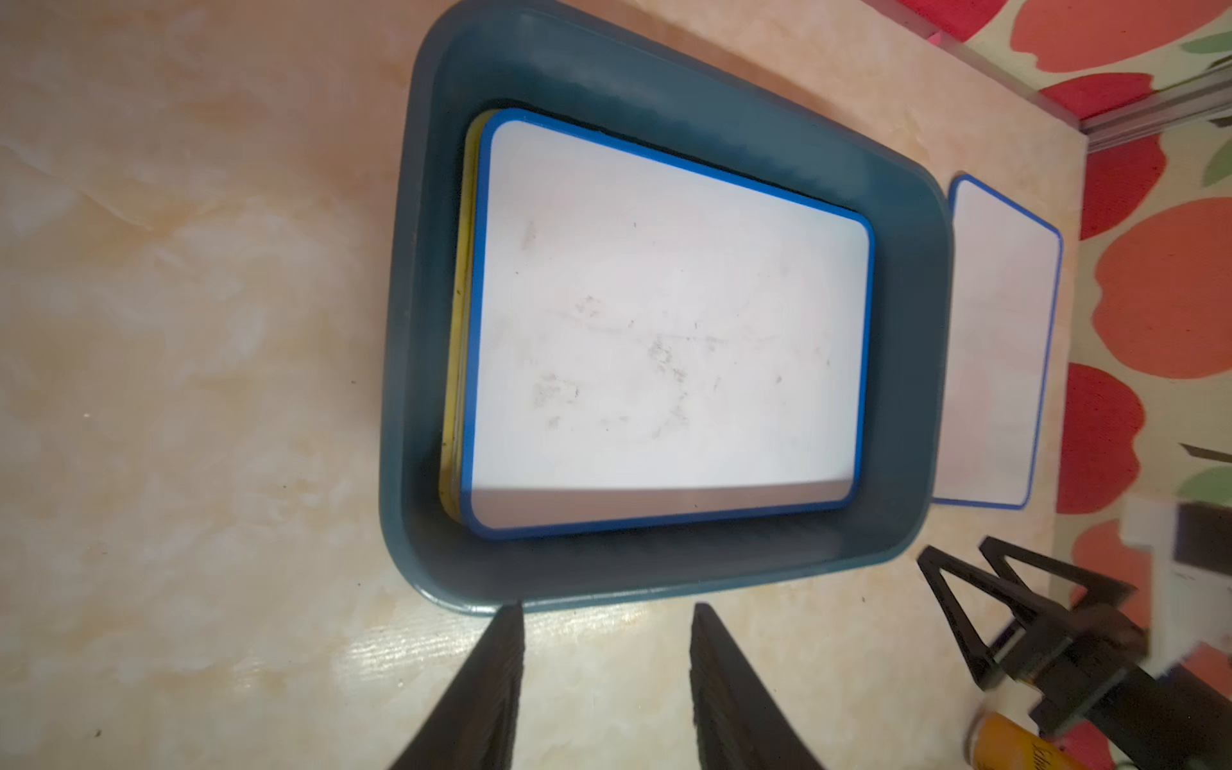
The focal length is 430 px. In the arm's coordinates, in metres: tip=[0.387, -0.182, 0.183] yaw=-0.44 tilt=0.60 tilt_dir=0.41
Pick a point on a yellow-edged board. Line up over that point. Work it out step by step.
Yellow-edged board: pixel (456, 373)
Going straight down, the gripper lands at: (496, 472)
Gap right in the image ≈ -0.019 m
Gap up in the image ≈ 0.050 m
Image right, in the arm's axes = (cos(yaw), sin(yaw)) = (cos(-0.44), sin(-0.44)) = (0.905, -0.426)
Image up, in the arm's axes = (-sin(yaw), cos(yaw)) = (0.426, 0.905)
Move = gap right · image right + gap up · image up = -0.019 · (0.905, -0.426) + 0.050 · (0.426, 0.905) = (0.004, 0.053) m
New position = tip + move = (0.387, -0.182) + (0.004, 0.053) = (0.391, -0.129) m
Length of the move = √(0.004² + 0.053²) = 0.053 m
Lined up before moving (within 0.02 m)? 0.053 ≥ 0.02, so no
